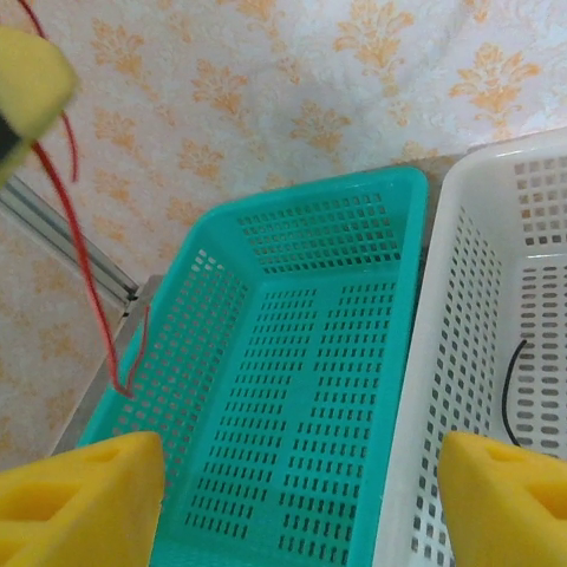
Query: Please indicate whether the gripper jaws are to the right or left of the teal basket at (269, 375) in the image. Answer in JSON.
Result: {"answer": "right"}
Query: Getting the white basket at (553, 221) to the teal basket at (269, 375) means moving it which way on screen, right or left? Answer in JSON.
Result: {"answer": "left"}
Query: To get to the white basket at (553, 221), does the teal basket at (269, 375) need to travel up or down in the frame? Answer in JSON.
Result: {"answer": "up"}
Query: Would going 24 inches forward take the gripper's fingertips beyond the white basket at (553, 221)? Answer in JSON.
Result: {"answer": true}
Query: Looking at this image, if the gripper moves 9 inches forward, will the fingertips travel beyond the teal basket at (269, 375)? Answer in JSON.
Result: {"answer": false}
